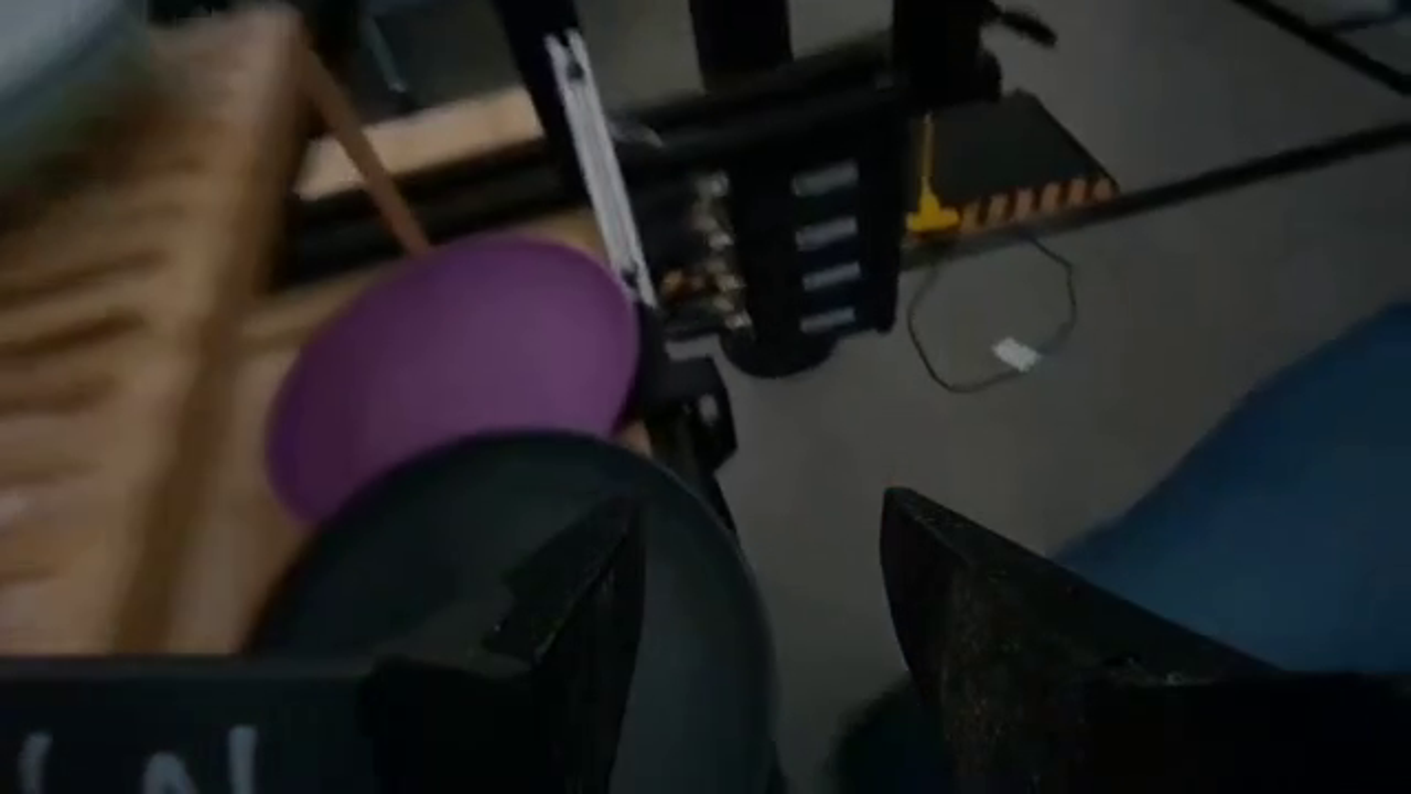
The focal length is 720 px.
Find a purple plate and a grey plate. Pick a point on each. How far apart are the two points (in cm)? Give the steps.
Purple plate: at (481, 345), depth ≈ 40.1 cm
Grey plate: at (468, 508), depth ≈ 31.1 cm
Gap across the image ≈ 8.2 cm
Depth gap = 40.1 - 31.1 = 9.0 cm
Straight-line distance = √(gap across the image² + depth gap²) = √(8.2² + 9.0²) = 12.2 cm
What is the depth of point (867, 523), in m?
1.188
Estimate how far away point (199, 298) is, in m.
0.196
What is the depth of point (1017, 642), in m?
0.070
